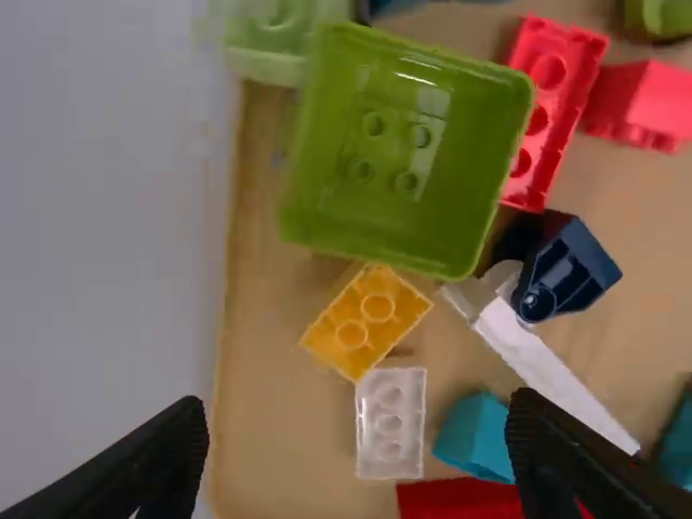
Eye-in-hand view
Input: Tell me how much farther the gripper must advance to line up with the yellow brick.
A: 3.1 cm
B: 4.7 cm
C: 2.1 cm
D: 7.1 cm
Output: D
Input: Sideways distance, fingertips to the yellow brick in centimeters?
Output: right by 0.5 cm
